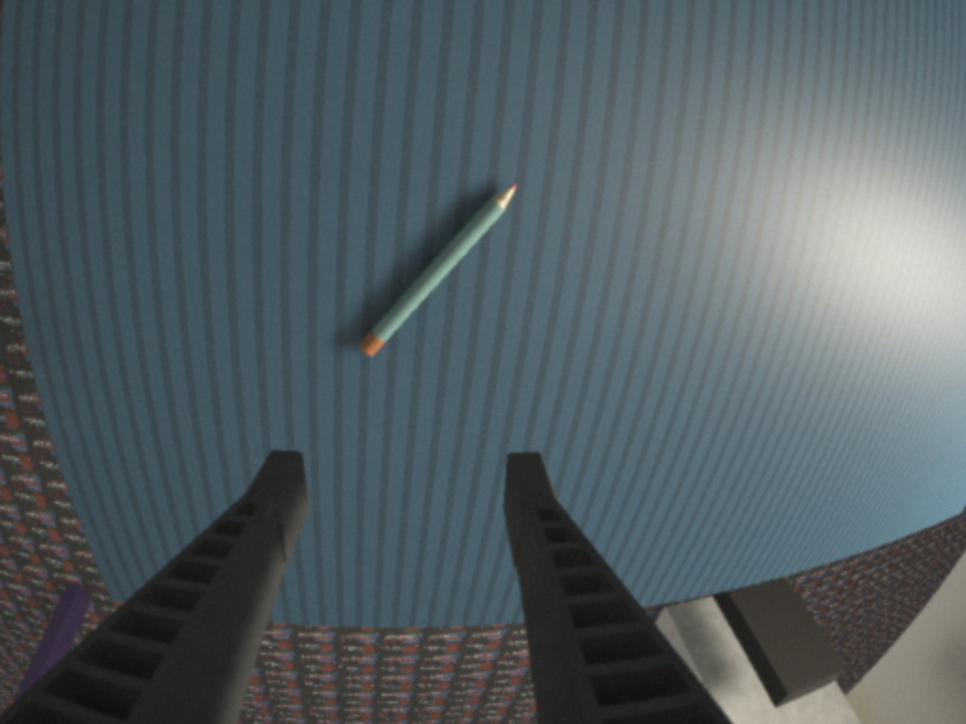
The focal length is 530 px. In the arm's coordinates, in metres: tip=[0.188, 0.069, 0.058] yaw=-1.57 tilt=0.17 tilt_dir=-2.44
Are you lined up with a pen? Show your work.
Pen: pixel (436, 272)
Spot straight below the gripper: (393, 347)
Gap right in the picture ≈ 0.018 m
Gap up in the picture ≈ 0.035 m
Picture right, in the arm's axes = (cos(yaw), sin(yaw)) = (cos(-1.57), sin(-1.57)) = (0.001, -1.000)
Picture up, in the arm's axes = (-sin(yaw), cos(yaw)) = (1.000, 0.001)
Move = gap right × picture right + gap up × picture up = 0.018 × (0.001, -1.000) + 0.035 × (1.000, 0.001) = (0.035, -0.018) m
New position = tip + move = (0.188, 0.069) + (0.035, -0.018) = (0.223, 0.051) m
Distance to move = √(0.035² + (-0.018)²) = 0.039 m
Lined up (within 0.02 m)? 0.039 ≥ 0.02, so no
